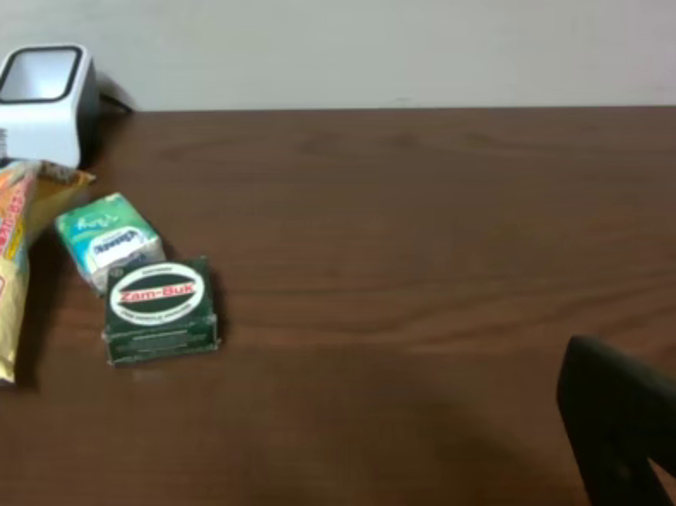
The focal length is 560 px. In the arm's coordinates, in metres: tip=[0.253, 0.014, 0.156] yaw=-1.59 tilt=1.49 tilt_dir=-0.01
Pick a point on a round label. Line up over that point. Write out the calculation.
Round label: at (156, 294)
Where the gripper would land: below the image
Gap right in the image ≈ -0.071 m
Gap up in the image ≈ 0.190 m
Image right, in the arm's axes = (cos(yaw), sin(yaw)) = (cos(-1.59), sin(-1.59)) = (-0.019, -1.000)
Image up, in the arm's axes = (-sin(yaw), cos(yaw)) = (1.000, -0.019)
Move = gap right · image right + gap up · image up = -0.071 · (-0.019, -1.000) + 0.190 · (1.000, -0.019) = (0.191, 0.067) m
Target = tip + move = (0.253, 0.014) + (0.191, 0.067) = (0.444, 0.081) m
Distance to move = √(0.191² + 0.067²) = 0.202 m
Already lined up (within 0.02 m)? 0.202 ≥ 0.02, so no
